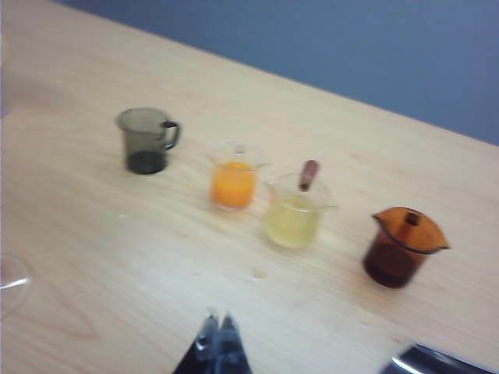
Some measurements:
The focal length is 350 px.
- The cup at [144, 126] less wide than 0.053 m? Write 1 for yes and 0 for no.
- 0
- How far away from the viewer does the cup at [144, 126] sit? Answer in a sentence.
- The estimated depth of the cup at [144, 126] from the camera is 0.427 m.
